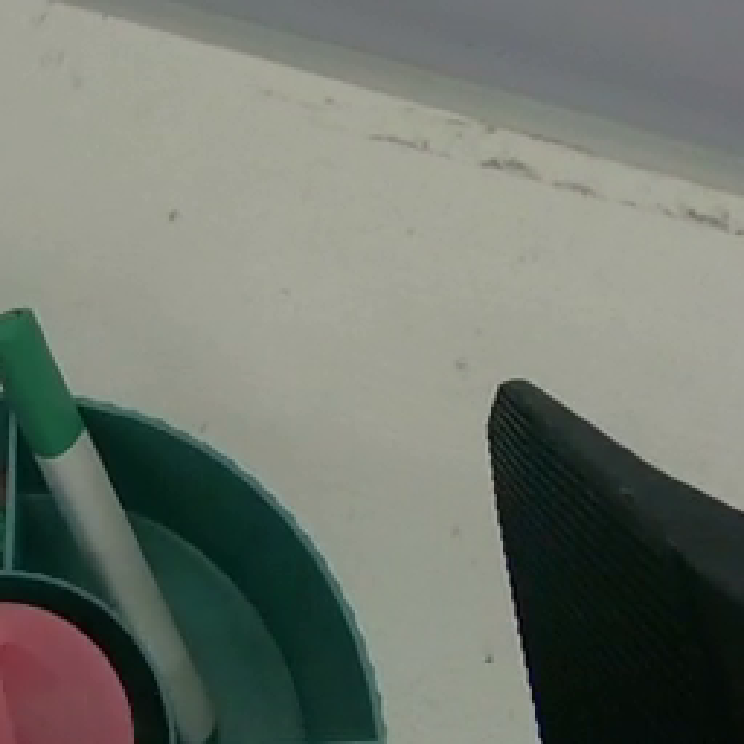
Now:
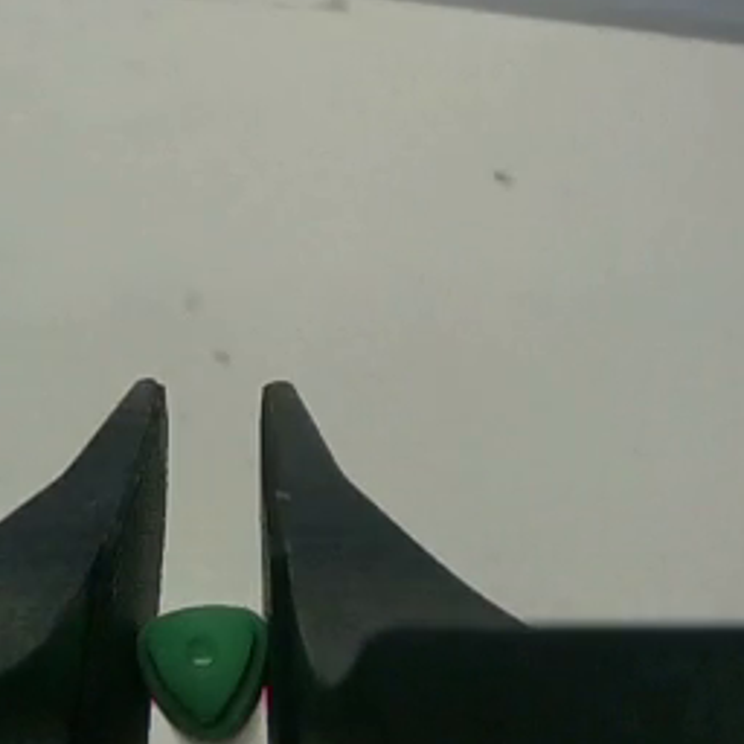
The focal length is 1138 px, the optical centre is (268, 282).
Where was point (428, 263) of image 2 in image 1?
out of view
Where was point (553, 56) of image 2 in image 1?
out of view
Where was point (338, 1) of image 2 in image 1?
out of view
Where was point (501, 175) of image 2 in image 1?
out of view
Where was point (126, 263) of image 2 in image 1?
out of view
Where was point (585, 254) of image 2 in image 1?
out of view
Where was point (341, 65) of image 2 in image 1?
out of view
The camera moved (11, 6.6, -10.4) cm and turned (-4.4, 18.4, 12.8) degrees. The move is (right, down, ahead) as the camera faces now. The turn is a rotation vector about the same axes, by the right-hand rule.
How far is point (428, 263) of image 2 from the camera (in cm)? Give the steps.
In image 1: out of view, so can't triangulate
Estimated depth: about 53.6 cm
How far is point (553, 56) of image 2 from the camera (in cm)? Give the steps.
In image 1: out of view, so can't triangulate
Estimated depth: about 62.8 cm
